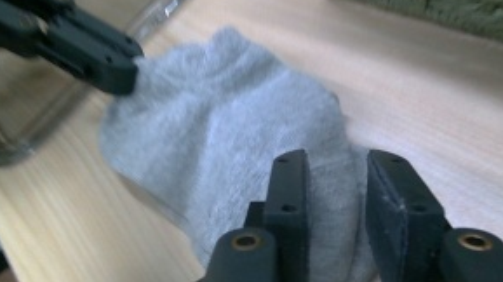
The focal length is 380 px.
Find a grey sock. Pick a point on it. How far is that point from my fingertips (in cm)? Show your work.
Where the fingertips would meet: at (333, 186), depth ≈ 11.2 cm
Grey sock: at (223, 124), depth ≈ 15.2 cm
Forward = object depth - fingertip depth = 15.2 - 11.2 = 4.0 cm
Right of the fingertips ≈ -4.1 cm
Down from the fingertips ≈ -2.2 cm
Distance = sqrt(forward^2 + right^2 + down^2) = sqrt(4.0^2 + (-4.1)^2 + (-2.2)^2) = 6.1 cm
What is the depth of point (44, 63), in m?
0.257
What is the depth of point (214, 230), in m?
0.130
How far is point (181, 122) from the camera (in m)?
0.162
